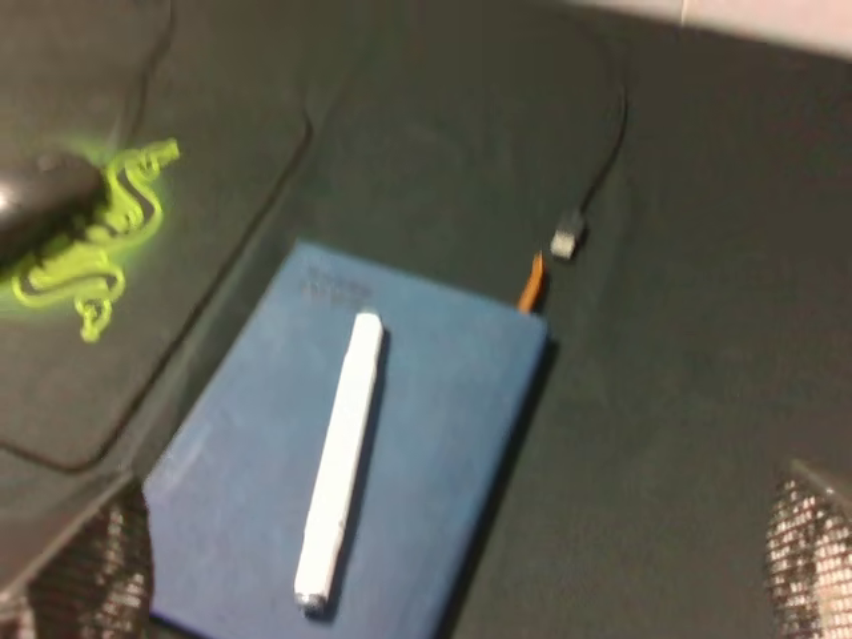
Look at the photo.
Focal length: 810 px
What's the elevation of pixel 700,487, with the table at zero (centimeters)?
0.0 centimeters
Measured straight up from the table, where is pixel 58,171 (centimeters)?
1.8 centimeters
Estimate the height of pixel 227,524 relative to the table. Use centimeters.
1.9 centimeters
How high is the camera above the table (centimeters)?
38.9 centimeters
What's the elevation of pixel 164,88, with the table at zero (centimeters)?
0.0 centimeters
